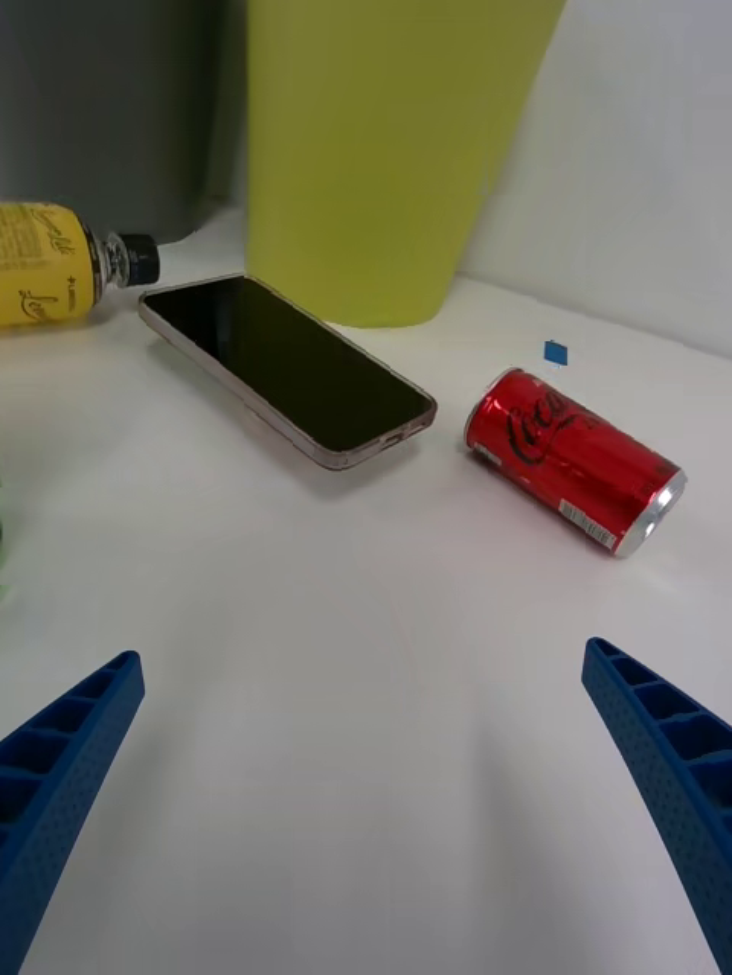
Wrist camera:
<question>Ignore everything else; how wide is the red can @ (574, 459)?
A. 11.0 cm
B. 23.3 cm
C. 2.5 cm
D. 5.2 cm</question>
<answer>D</answer>
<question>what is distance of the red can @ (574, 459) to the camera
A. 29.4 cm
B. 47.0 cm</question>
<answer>A</answer>
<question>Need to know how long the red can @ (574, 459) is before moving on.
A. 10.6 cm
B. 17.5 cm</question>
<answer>A</answer>
